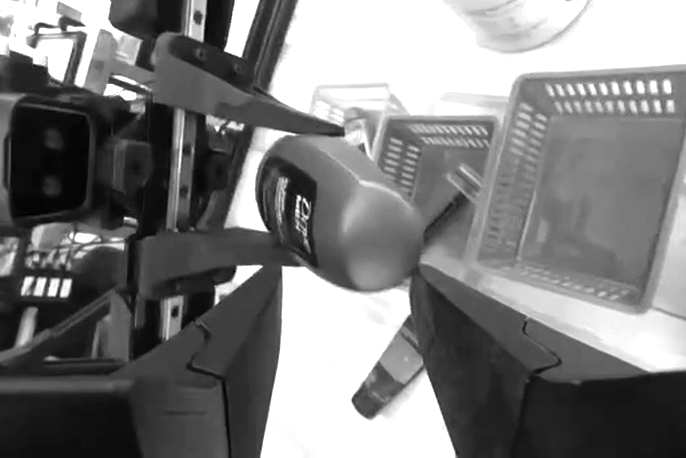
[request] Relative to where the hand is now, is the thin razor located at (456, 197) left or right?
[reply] right
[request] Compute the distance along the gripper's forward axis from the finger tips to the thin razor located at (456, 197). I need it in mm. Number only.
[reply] 284
